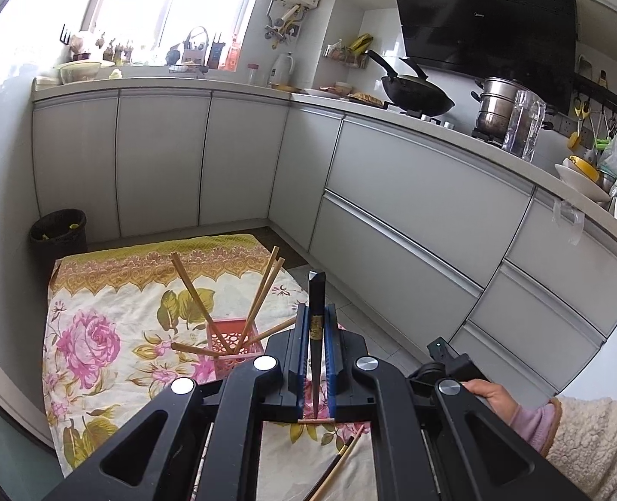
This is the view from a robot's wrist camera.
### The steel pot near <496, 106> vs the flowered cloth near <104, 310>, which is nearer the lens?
The flowered cloth.

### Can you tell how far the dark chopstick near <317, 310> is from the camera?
Around 4.5 in.

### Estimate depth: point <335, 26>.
Around 48.1 in.

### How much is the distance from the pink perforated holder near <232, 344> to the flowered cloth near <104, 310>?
Around 11.7 in.

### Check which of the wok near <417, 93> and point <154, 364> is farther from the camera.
The wok near <417, 93>.

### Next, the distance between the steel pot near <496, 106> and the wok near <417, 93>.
Around 12.8 in.

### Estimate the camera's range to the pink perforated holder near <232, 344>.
Around 15.6 in.

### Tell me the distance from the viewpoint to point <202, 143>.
Around 40.4 in.

